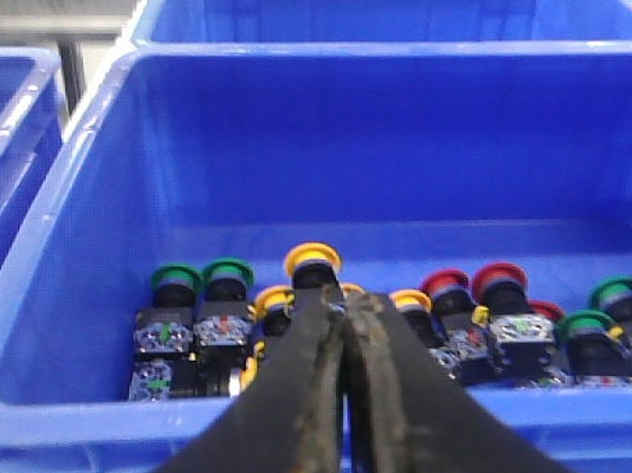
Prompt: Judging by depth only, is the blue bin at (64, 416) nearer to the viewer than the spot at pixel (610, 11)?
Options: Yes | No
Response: Yes

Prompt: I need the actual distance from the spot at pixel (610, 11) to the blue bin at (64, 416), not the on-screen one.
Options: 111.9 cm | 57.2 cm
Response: 57.2 cm

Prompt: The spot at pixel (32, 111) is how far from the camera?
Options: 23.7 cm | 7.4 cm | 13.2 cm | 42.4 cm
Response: 42.4 cm

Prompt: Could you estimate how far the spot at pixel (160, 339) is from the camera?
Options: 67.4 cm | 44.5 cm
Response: 44.5 cm

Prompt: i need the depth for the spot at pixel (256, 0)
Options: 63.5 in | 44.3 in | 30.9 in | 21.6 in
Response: 30.9 in

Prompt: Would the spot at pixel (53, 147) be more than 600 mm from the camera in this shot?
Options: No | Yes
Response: No

